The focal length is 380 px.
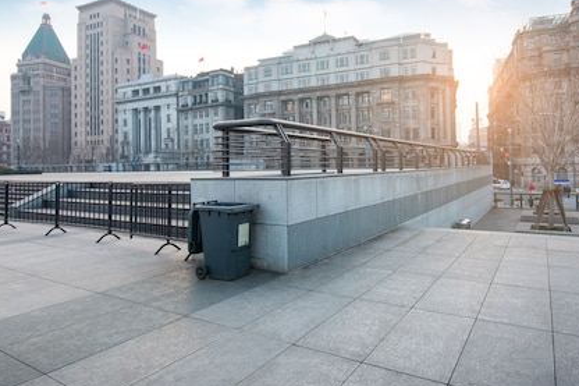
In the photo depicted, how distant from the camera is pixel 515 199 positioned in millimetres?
33326

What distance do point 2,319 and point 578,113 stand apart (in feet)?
89.4

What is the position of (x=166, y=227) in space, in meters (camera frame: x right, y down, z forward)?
(-2.71, 0.74, 8.87)

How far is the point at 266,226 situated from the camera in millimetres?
6745

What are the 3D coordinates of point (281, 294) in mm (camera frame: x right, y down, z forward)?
(-87, 1426, 5620)

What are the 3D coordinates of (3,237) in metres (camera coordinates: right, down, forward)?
(-7.42, 1.10, 10.79)

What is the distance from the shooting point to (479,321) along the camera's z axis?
4416 mm

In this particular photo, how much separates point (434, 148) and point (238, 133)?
37.1 feet

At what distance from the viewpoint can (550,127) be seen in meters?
20.0

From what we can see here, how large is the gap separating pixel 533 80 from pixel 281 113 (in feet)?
151

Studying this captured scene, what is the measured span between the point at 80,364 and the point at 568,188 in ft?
169

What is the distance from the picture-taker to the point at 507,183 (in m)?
52.8

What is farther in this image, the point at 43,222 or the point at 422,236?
the point at 43,222

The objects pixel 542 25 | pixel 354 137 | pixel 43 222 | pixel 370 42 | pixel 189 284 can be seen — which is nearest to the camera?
pixel 189 284

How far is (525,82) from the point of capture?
57.3 m

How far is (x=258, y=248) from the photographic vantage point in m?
6.87

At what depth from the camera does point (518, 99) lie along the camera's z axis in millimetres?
49765

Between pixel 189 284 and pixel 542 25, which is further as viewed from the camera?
pixel 542 25

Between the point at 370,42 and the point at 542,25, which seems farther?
the point at 370,42

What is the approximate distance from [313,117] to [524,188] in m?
39.0

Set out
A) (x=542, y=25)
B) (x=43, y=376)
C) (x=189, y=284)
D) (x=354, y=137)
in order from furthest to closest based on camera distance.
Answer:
(x=542, y=25)
(x=354, y=137)
(x=189, y=284)
(x=43, y=376)

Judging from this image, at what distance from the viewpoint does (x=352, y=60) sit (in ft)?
237

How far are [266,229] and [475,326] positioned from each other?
3.60 metres
